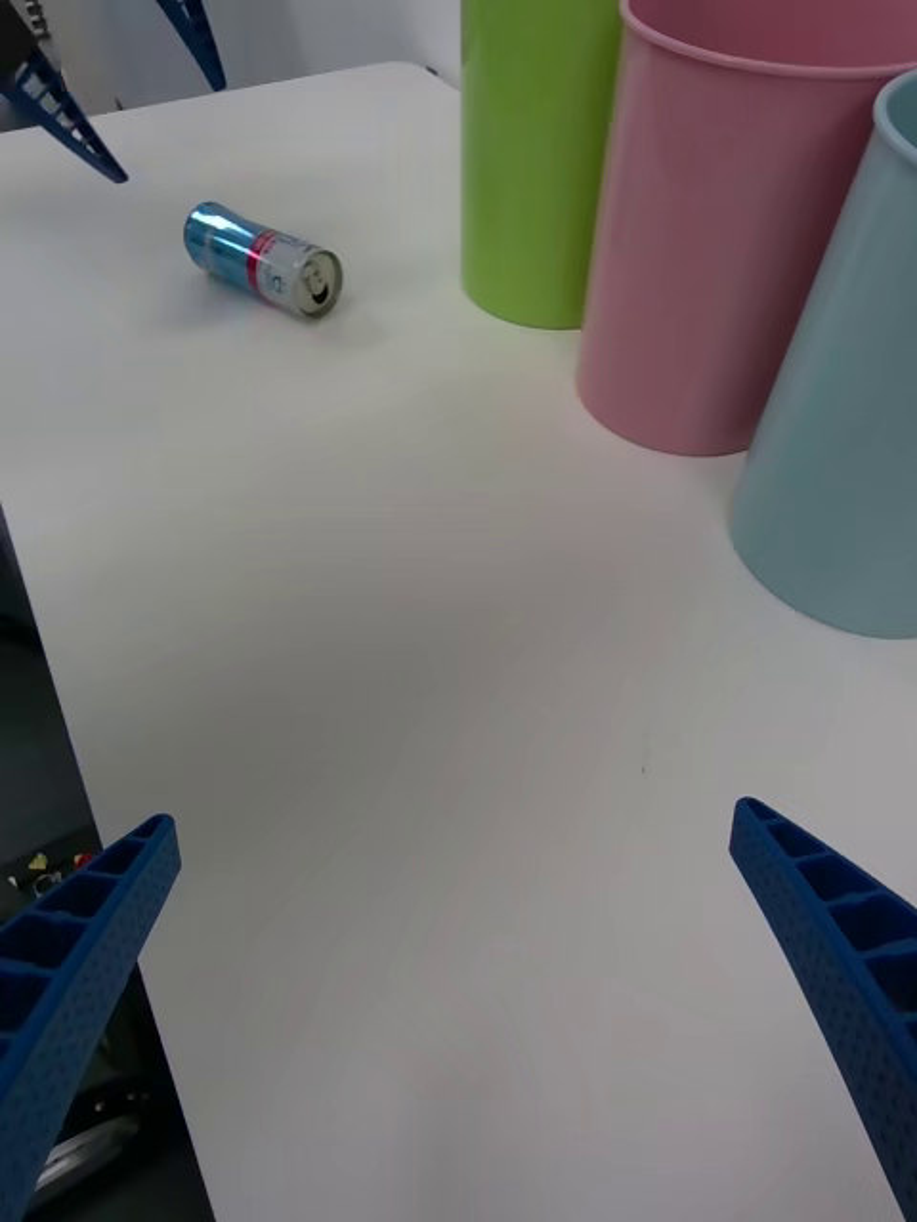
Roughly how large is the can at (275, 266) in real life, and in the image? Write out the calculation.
Real size ≈ 13.0 cm
Edge pixels: (184, 228), (339, 294)
Size in pixels = √((339 − 184)² + (294 − 228)²) = 168 px
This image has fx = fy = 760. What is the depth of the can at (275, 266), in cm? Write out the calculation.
Distance = focal length × real size / size in pixels = 760 × 13.0 / 168 = 58.8 cm
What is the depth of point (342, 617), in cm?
40.1
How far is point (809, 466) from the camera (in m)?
0.363
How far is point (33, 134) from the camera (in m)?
0.811
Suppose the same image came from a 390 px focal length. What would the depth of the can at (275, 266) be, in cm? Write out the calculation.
Distance = focal length × real size / size in pixels = 390 × 13.0 / 168 = 30.2 cm
